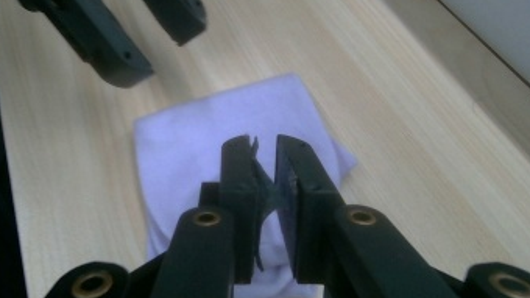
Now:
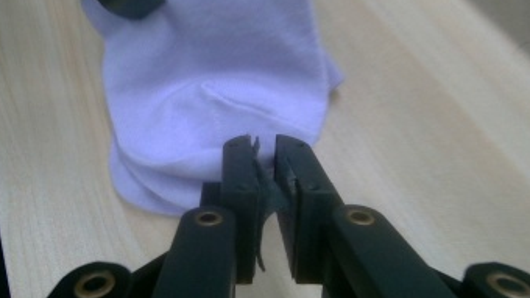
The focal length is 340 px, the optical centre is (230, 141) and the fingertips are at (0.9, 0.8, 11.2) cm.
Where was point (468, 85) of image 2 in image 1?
[432, 131]
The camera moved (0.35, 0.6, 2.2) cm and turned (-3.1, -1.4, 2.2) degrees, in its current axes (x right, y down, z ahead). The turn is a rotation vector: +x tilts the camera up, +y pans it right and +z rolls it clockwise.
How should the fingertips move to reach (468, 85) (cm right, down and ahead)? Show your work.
Match in image 1: (432, 131)
Lens distortion: small
Corrected for the turn = (432, 131) rotated by (3.1, 1.4, -2.2) degrees = (443, 104)
Disparity in x = 443 − 468 = -25 px
Pixels from centre = 443 − 230 = 213 px
Depth = (focal length × move right − pixels from centre × move ahead) / disparity = (340 × 0.35 − 213 × 2.2) / (-25) = (119 − 468.6) / (-25) = -349.6 / (-25) = 14.0 cm
Right of the camera = (x − centre x) × depth / focal length = (468 − 230) × 14.0 / 340 = 9.8 cm
Down from the camera = (y − centre y) × depth / focal length = (85 − 141) × 14.0 / 340 = -2.3 cm
From the fingertips = (right, down, depth) − fingertips = (9.8, -2.3, 14.0) − (0.9, 0.8, 11.2) = (8.9, -3.1, 2.8) cm
Would the fingertips close on that exact spot? no
